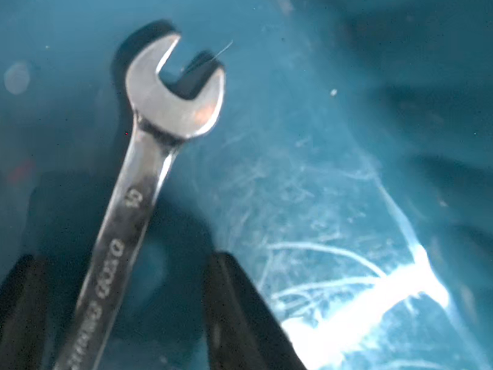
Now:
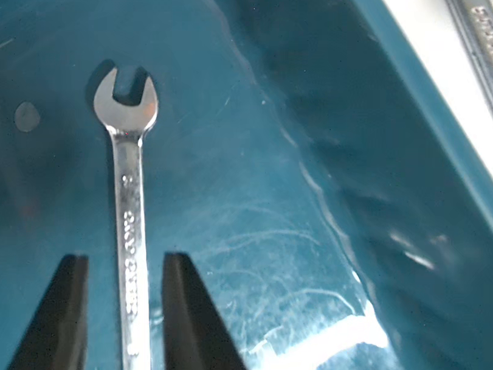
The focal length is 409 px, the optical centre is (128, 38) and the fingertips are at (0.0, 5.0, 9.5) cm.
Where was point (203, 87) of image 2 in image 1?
[249, 71]
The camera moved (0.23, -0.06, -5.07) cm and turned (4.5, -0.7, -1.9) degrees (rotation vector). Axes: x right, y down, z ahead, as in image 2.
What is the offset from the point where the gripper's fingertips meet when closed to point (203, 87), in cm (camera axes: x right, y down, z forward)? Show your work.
Match in image 1: (249, 71)
Lens distortion: small
Without the rotation = (249, 71) rotated by (-4.5, 0.7, 1.9) degrees = (254, 108)
Disparity in x = 254 - 203 = 51 px
Pixels from centre = 254 - 128 = 126 px
Depth = (focal length * move right - pixels from centre * move ahead) / disparity = (409 * 0.23 - 126 * (-5.07)) / 51 = (94.07 - (-638.82)) / 51 = 732.89 / 51 = 14.4 cm
Right of the camera = (x - centre x) * depth / focal length = (203 - 128) * 14.4 / 409 = 2.6 cm
Down from the camera = (y - centre y) * depth / focal length = (87 - 38) * 14.4 / 409 = 1.7 cm
From the fingertips = (right, down, depth) - fingertips = (2.6, 1.7, 14.4) - (0.0, 5.0, 9.5) = (2.6, -3.3, 4.9) cm
Would closing now pinch that exact spot? no
